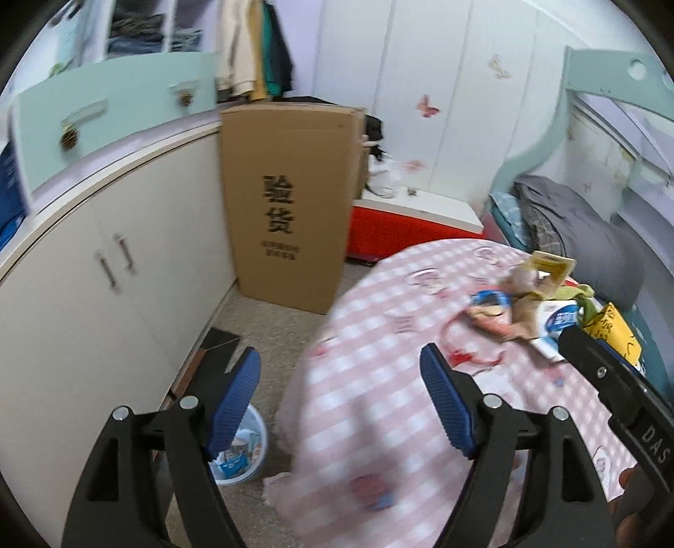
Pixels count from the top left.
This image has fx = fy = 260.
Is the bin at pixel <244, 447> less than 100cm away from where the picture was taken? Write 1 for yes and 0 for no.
1

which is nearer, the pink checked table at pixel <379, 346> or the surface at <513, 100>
pink checked table at pixel <379, 346>

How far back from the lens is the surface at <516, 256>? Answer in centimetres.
36.9

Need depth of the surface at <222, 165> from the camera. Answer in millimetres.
787

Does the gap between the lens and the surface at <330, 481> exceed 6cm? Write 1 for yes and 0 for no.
1

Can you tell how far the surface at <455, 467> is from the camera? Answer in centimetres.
13.8

